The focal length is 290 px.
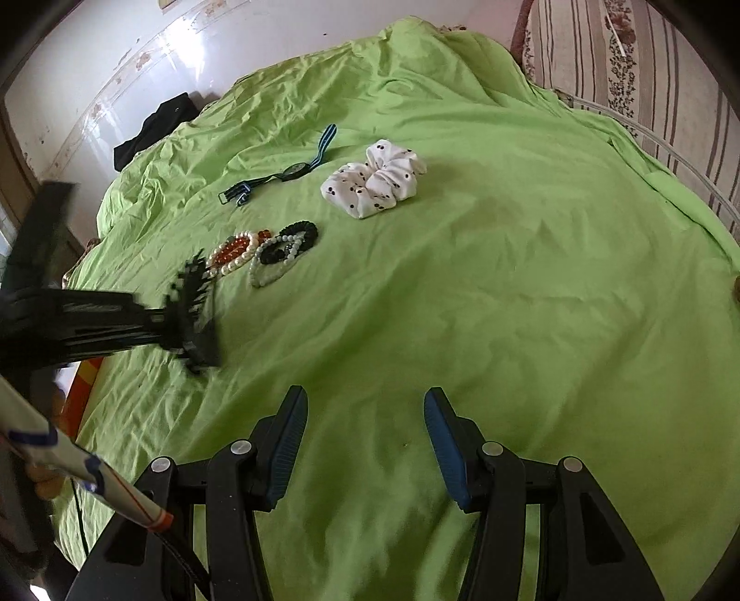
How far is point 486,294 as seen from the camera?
5.92 inches

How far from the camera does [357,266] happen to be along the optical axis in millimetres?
201

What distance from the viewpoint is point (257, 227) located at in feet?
0.990

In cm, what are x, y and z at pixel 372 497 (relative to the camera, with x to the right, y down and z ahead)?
(0.3, 7.5, 10.2)

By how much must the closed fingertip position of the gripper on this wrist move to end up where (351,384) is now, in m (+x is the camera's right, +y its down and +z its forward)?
(-0.008, -0.003, 0.013)

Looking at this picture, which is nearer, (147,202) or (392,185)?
(392,185)

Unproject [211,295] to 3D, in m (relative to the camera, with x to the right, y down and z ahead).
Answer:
(-0.149, -0.023, 0.246)

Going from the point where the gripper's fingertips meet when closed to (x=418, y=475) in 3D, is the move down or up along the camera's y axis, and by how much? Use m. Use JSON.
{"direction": "down", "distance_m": 0.027}

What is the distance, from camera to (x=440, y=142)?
280mm

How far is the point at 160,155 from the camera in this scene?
45.9 cm

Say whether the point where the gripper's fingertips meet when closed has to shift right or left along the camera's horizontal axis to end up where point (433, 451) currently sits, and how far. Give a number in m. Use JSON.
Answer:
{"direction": "right", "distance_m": 0.028}

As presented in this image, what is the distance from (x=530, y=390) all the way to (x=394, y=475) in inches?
2.78

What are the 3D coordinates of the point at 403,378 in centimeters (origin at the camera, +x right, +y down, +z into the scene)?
(1.9, 2.9, 13.7)

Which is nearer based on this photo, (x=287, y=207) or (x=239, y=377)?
(x=239, y=377)

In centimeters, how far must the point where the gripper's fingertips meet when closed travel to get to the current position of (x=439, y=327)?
5.4

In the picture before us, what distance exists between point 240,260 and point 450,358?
22.5 centimetres

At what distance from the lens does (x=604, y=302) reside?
4.58 inches

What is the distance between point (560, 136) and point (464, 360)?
303 mm

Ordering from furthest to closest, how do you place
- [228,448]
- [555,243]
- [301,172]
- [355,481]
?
[301,172] > [555,243] > [355,481] > [228,448]

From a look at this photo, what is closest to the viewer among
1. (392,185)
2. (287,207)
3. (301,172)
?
(392,185)

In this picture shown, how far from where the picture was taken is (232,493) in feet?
0.182

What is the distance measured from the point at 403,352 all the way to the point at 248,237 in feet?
0.762

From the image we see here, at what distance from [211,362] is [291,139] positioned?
1.374ft

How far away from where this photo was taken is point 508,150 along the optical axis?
230 millimetres

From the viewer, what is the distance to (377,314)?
156mm

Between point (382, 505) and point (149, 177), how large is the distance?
2.480 ft
